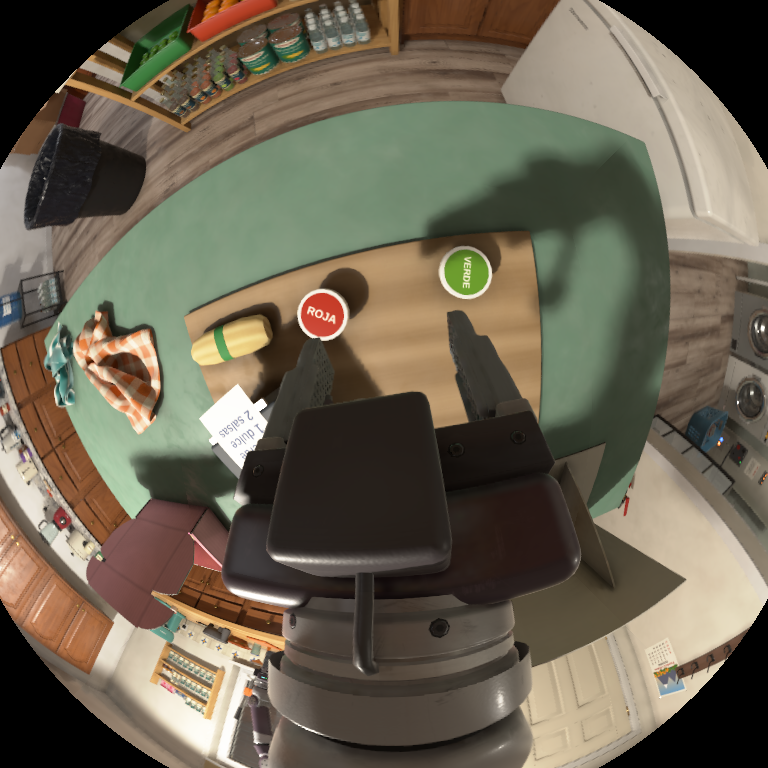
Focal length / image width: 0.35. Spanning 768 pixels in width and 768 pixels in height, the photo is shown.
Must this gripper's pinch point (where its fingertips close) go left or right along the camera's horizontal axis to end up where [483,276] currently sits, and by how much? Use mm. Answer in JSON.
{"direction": "right", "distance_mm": 88}

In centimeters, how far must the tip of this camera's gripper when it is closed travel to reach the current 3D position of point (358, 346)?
12.2

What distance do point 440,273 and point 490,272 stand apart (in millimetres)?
47

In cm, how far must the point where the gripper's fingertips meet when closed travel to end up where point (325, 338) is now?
10.5

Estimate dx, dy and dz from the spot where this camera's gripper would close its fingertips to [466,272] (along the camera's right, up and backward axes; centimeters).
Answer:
(7.2, 7.5, -5.7)

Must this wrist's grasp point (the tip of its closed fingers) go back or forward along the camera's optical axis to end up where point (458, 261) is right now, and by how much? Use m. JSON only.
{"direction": "forward", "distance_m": 0.054}

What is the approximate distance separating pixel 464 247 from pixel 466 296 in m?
0.045

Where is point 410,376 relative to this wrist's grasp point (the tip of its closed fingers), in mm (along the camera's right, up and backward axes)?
(27, -16, -128)

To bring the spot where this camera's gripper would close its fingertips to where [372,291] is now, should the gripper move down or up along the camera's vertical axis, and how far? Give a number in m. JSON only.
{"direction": "up", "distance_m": 0.067}

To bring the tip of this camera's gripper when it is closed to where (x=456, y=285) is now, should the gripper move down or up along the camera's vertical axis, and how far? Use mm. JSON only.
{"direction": "up", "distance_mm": 63}

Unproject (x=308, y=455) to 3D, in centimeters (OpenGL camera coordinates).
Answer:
(-1.5, -1.4, -4.9)

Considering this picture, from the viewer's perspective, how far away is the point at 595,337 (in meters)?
0.261

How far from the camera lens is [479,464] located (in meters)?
0.063

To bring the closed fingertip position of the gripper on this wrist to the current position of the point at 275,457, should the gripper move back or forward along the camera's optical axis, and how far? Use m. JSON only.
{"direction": "back", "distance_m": 0.078}

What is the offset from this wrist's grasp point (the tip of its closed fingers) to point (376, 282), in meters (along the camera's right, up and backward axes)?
(-0.009, 0.075, -0.091)

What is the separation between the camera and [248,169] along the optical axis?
0.204 m

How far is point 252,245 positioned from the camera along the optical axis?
241 mm

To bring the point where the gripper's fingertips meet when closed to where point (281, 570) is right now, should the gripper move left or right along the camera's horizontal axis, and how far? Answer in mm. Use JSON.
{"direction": "left", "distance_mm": 26}

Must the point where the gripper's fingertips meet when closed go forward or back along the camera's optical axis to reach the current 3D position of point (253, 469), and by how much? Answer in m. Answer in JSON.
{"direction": "back", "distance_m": 0.080}

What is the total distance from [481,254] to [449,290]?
0.150 feet
